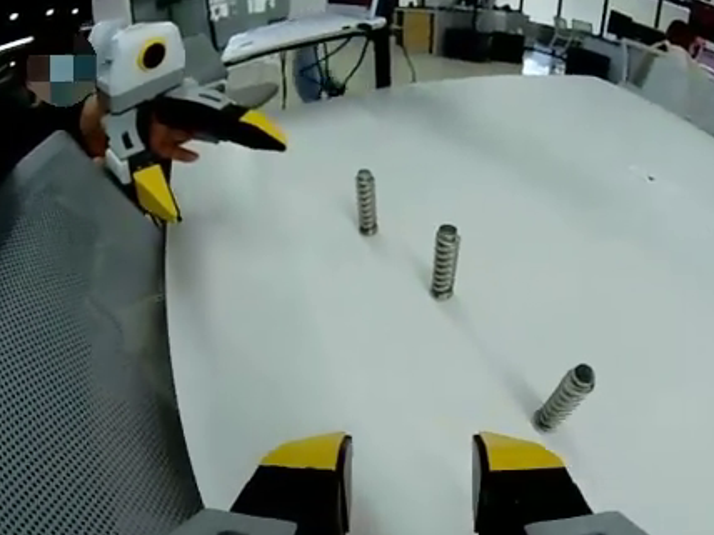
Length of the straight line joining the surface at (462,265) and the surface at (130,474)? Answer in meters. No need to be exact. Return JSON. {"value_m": 0.28}
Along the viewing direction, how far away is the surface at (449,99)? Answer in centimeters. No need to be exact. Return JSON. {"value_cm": 59}
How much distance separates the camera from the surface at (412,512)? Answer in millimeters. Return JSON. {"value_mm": 146}
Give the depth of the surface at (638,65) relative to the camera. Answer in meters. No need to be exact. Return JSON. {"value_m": 1.50}
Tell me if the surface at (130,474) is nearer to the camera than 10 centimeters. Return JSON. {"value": false}
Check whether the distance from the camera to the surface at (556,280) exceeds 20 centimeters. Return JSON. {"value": true}
